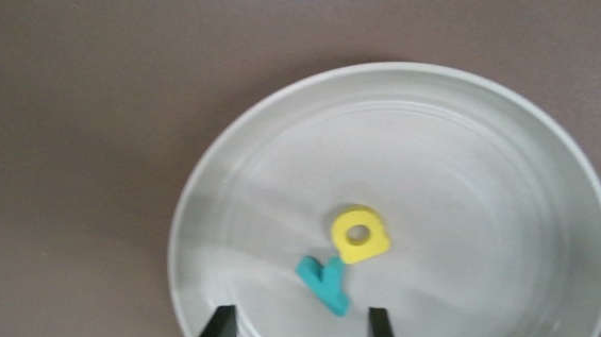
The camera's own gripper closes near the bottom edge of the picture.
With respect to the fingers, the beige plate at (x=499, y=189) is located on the right.
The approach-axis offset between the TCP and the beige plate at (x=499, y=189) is 3.1 cm.
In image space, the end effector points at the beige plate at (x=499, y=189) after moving up.
